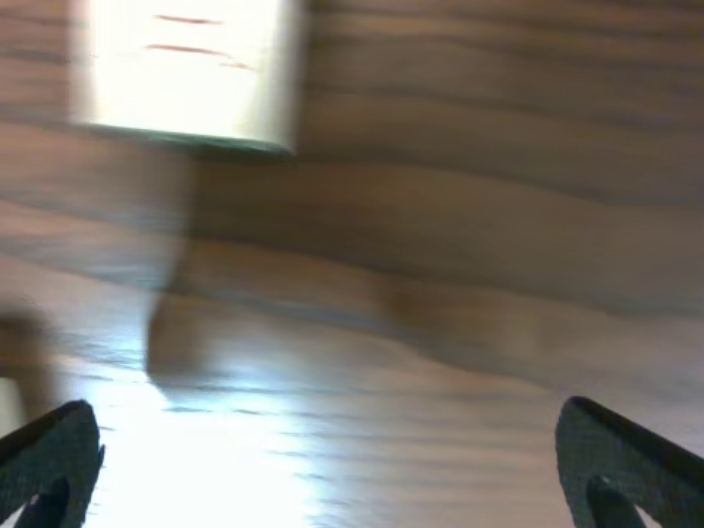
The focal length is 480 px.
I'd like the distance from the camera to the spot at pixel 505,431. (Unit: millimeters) 118
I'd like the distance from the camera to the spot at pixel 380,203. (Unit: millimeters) 107
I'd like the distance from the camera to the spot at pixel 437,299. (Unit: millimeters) 112
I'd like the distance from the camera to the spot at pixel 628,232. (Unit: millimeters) 112
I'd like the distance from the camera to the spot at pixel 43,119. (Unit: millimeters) 99
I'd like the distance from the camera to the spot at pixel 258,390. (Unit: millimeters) 112
